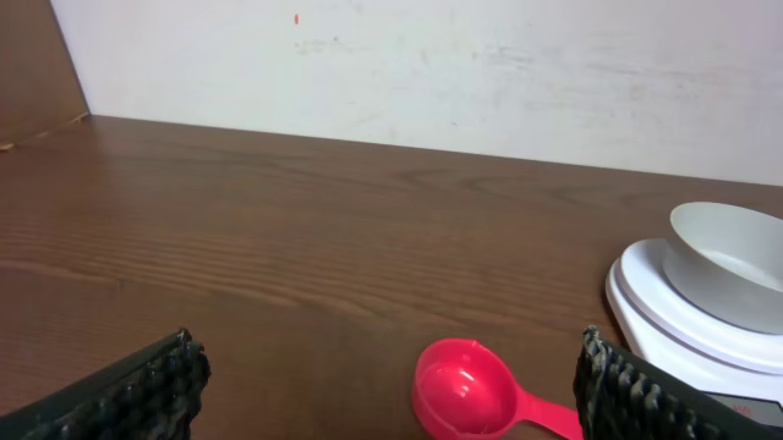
What is the current distance between the fingertips and the scale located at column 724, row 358?
Answer: roughly 0.289 m
teleop check: sideways distance from claw to the bowl located at column 724, row 252?
Answer: About 0.274 m right.
What do the fingertips have to move, sideways, up/down and forward/back, to reach the scoop located at column 471, row 401?
Answer: Looks like 0.050 m right, 0.141 m down and 0.104 m forward.
